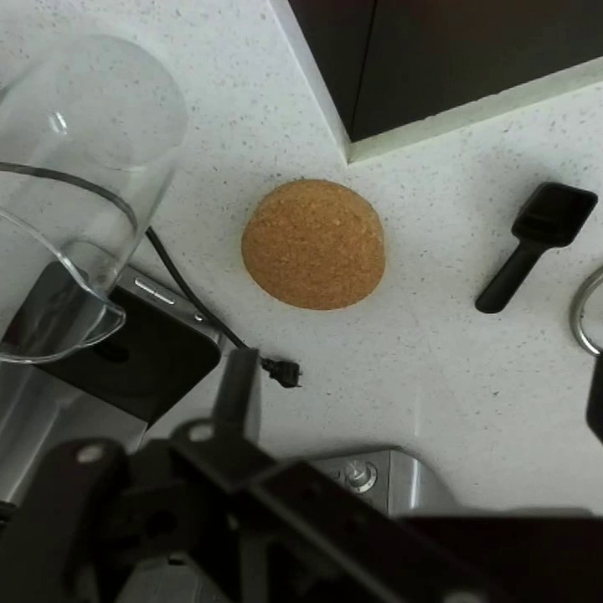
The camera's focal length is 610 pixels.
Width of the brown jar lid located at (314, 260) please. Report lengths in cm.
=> about 10.9 cm
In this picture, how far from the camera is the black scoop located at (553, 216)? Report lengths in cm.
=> about 45.1 cm
